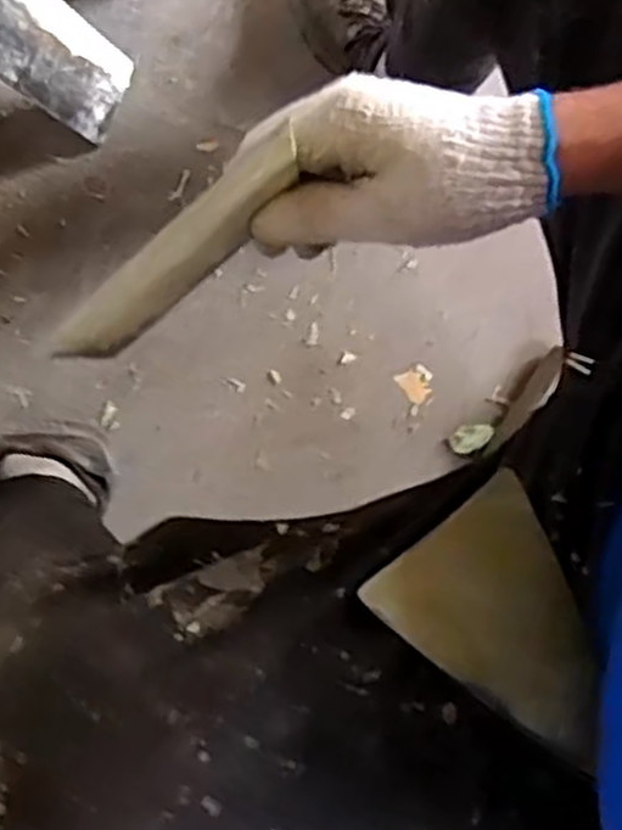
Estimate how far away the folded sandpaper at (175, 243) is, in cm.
39.0
